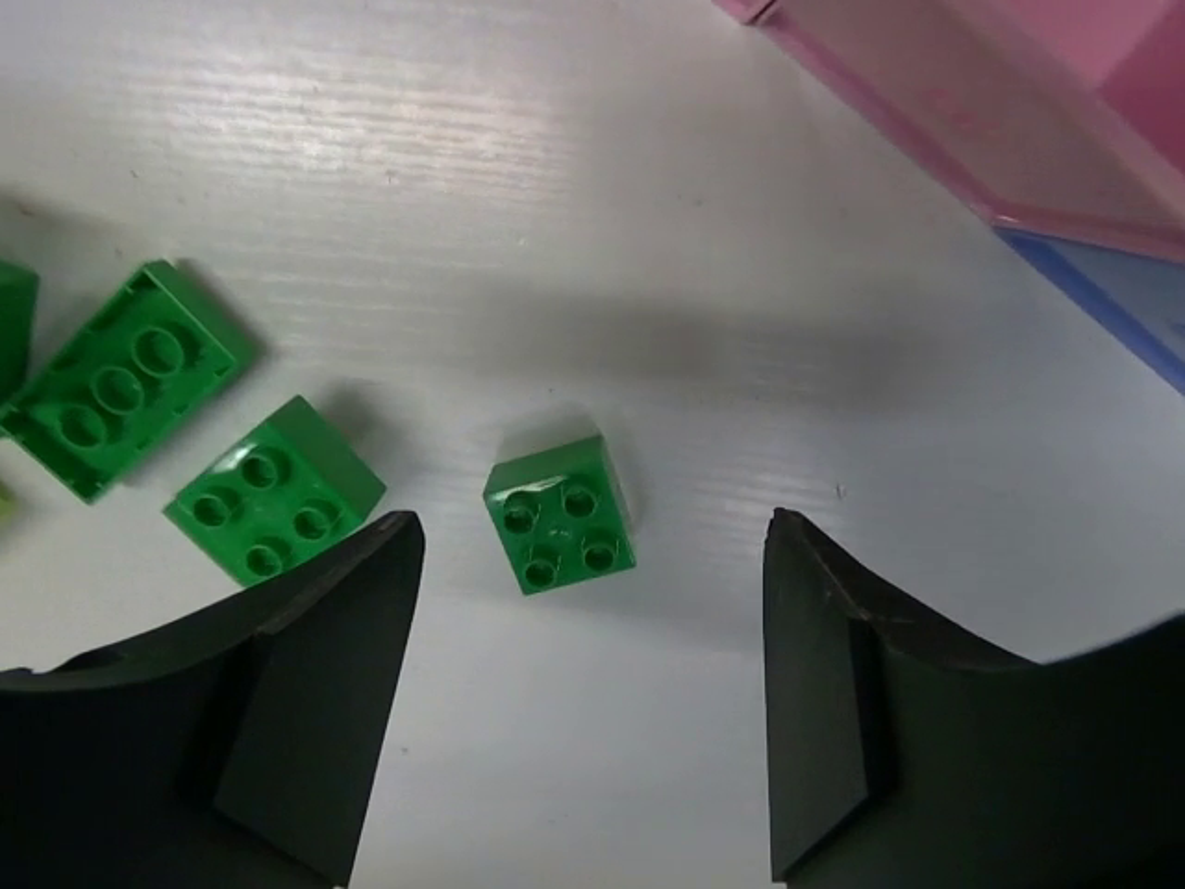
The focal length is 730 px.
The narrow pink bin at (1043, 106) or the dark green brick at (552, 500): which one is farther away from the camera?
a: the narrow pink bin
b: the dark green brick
b
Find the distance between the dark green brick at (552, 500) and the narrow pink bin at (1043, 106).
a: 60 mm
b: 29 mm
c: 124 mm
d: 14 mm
c
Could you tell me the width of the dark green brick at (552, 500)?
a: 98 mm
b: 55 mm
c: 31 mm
c
